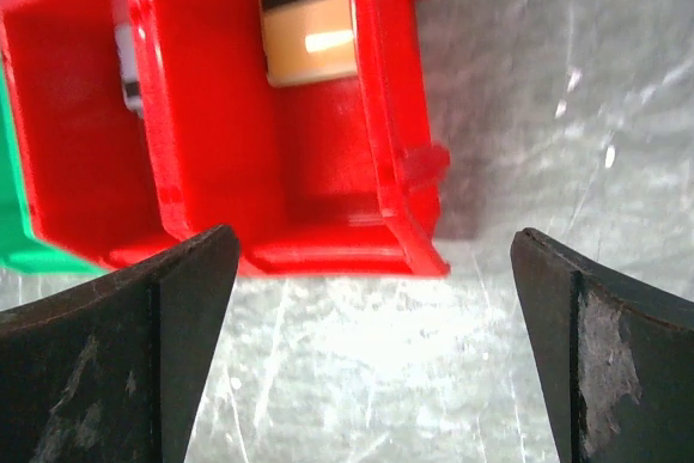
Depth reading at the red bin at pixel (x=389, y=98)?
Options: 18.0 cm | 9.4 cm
18.0 cm
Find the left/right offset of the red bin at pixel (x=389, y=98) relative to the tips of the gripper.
0.2 cm right
